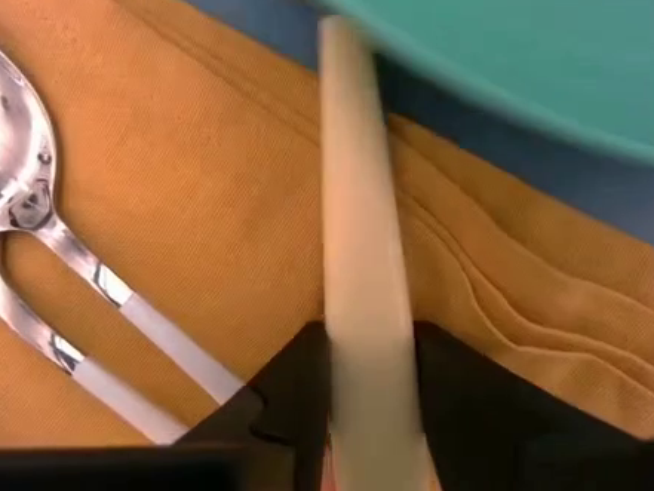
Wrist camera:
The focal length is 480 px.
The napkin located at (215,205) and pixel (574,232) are 8 cm apart.
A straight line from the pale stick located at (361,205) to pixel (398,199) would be 1 cm long.
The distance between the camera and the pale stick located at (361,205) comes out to 10 cm.
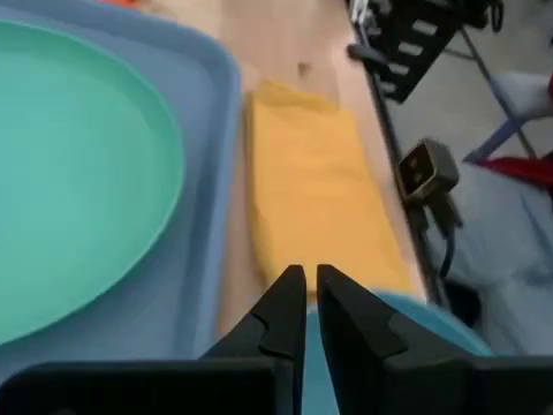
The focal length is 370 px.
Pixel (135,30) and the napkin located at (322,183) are 24 cm apart.
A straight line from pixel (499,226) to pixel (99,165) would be 61 cm long.
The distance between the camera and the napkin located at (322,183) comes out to 34 cm.
